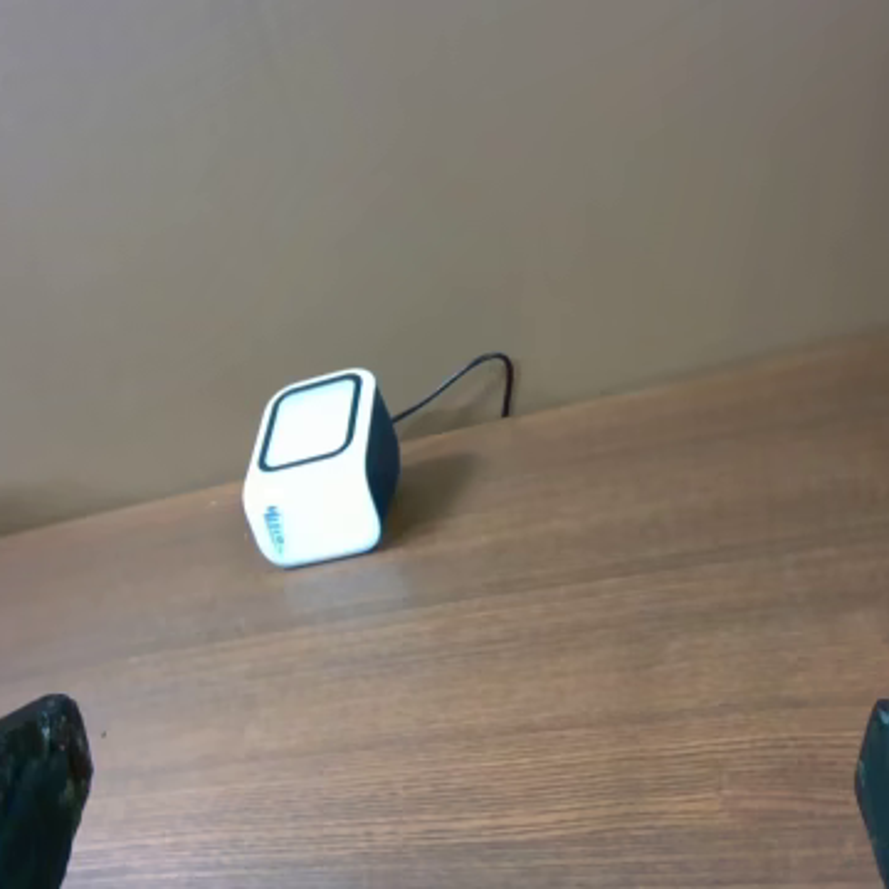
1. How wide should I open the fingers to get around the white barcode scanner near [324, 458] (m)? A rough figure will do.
0.11m
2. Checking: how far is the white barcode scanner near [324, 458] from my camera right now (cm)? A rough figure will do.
52cm
